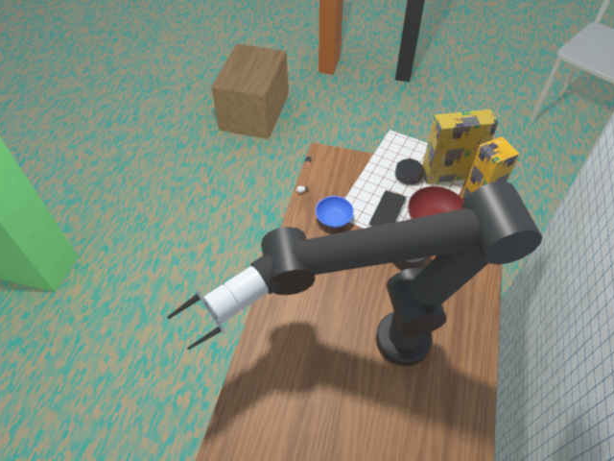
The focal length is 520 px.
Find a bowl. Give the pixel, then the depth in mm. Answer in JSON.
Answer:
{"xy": [334, 211], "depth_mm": 1500}

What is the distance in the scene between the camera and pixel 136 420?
2043 mm

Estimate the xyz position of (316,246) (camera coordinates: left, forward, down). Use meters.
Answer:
(-0.018, 1.041, 0.032)

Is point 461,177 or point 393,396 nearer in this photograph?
point 393,396

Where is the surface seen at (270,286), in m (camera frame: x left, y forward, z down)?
(0.076, 1.057, 0.115)

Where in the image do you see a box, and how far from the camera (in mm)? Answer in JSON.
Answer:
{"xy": [456, 144], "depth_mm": 1445}

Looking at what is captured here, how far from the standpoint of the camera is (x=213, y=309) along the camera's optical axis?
40.16 inches

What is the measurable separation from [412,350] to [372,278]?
0.233 m

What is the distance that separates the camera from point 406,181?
5.092 feet

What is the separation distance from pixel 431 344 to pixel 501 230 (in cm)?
45.6

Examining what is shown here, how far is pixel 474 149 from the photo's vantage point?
1.472 m

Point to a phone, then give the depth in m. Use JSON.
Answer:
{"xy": [388, 208], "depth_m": 1.500}

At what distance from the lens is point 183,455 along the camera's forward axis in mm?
1962

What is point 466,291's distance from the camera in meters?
1.344

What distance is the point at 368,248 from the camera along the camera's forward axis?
98.6 centimetres

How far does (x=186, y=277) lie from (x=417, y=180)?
131.5cm

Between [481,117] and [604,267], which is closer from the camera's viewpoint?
[604,267]

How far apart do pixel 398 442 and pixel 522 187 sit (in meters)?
2.007

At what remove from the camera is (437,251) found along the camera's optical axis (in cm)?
94.2

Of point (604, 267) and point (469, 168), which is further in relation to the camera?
point (469, 168)
